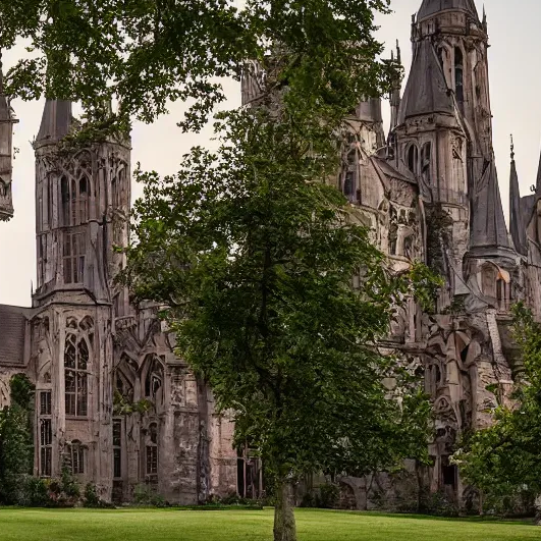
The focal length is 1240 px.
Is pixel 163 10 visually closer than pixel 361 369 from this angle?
Yes

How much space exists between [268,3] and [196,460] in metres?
53.9

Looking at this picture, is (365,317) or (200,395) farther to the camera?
(200,395)

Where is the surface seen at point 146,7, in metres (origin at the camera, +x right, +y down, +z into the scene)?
(-1.98, -4.18, 19.55)

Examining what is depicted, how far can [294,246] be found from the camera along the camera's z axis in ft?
88.6

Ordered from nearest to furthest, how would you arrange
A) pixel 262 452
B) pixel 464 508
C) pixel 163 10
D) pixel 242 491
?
pixel 163 10
pixel 262 452
pixel 464 508
pixel 242 491

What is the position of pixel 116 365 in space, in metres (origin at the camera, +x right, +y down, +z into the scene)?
(-9.59, 5.90, 77.10)

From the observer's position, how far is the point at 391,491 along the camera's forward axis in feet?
214

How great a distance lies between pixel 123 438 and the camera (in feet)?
248

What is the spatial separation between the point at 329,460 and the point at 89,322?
5061 cm

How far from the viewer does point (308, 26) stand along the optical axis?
59.6 ft

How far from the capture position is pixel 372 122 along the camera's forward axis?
243ft

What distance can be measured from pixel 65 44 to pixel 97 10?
29.7 inches

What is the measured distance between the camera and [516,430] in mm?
29520

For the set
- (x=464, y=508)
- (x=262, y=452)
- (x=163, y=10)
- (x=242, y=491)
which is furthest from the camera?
(x=242, y=491)

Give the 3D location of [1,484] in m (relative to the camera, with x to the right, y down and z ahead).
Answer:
(-13.99, 11.12, 64.42)

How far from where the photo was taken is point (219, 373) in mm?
27895

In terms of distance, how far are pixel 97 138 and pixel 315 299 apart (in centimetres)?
563

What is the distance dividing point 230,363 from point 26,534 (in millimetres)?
7971

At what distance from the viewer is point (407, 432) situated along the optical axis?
28.8 metres

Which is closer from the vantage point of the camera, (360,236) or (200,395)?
(360,236)

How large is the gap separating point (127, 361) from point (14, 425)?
1197 centimetres

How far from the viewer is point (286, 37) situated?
60.8 feet
